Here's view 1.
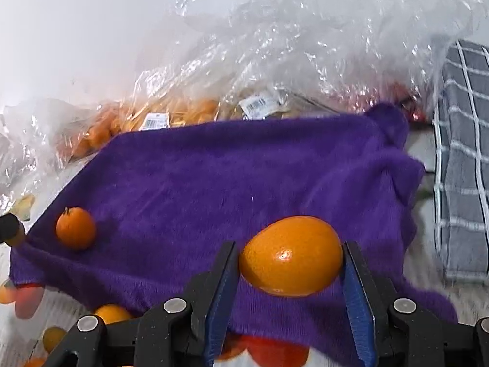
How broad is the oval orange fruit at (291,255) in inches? ~1.5 inches
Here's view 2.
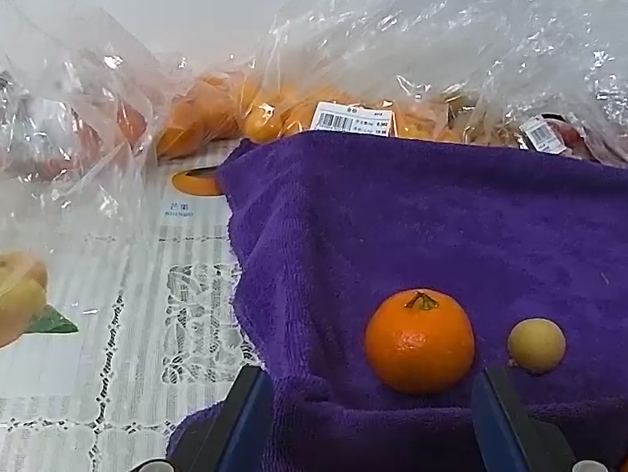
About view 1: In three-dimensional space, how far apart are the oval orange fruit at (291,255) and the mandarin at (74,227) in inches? ~9.1 inches
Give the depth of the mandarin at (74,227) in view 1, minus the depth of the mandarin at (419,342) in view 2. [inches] 1.7 inches
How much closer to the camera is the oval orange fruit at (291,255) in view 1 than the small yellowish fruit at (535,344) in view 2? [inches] 4.0 inches
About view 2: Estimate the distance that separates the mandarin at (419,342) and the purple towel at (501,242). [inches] ~5.4 inches
